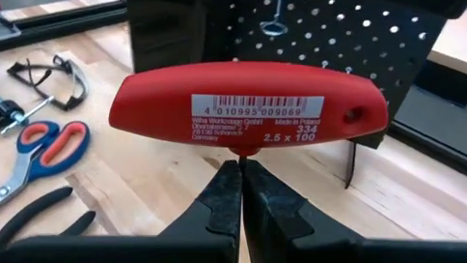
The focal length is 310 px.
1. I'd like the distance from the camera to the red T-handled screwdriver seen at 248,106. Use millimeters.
~82 mm.
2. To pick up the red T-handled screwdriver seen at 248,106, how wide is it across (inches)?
~1.1 in.
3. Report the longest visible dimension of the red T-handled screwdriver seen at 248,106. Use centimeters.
~7.7 cm.
